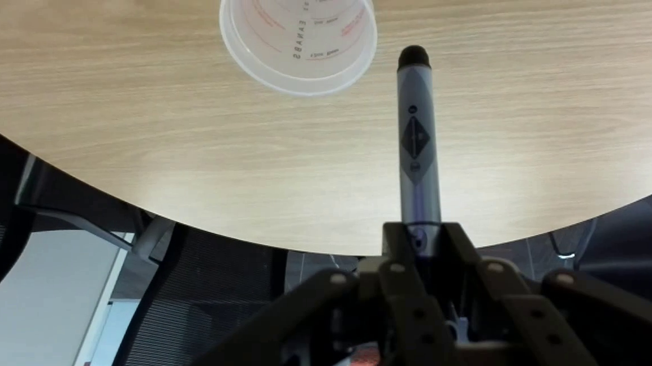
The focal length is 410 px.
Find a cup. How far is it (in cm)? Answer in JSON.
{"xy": [308, 79], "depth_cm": 28.2}
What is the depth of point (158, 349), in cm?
111.7
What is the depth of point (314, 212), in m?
0.62
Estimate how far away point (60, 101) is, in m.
0.45
